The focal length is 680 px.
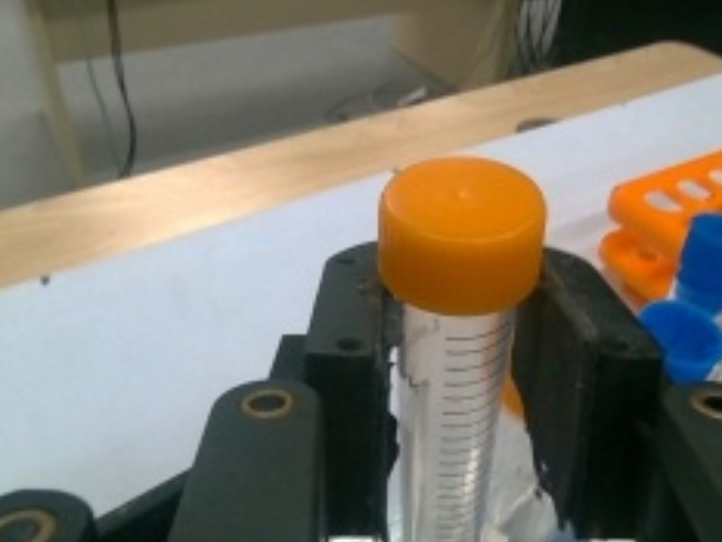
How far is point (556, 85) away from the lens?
56.2 cm

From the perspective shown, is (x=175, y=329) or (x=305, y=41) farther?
(x=305, y=41)

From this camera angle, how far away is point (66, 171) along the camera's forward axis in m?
1.677

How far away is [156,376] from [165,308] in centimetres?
4.2

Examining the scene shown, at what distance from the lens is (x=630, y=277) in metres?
0.299

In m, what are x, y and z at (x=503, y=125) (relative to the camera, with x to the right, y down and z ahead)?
(0.107, -0.109, 0.502)

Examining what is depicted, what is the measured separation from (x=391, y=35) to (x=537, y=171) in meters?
2.085

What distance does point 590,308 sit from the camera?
8.5 centimetres

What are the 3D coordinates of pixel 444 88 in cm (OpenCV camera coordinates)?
(26.3, -56.9, 210.7)

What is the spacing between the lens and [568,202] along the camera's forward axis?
383mm

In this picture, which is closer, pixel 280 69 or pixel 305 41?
pixel 280 69

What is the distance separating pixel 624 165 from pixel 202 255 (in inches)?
10.34

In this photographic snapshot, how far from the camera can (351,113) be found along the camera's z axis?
1976 millimetres

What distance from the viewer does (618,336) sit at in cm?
7.8

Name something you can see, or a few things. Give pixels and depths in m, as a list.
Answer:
- orange cap [463,233]: 0.085 m

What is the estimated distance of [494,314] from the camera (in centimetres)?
9.1

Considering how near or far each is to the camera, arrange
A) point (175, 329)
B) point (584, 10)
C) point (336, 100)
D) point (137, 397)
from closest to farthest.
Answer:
point (137, 397)
point (175, 329)
point (584, 10)
point (336, 100)

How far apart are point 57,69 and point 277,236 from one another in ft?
4.175
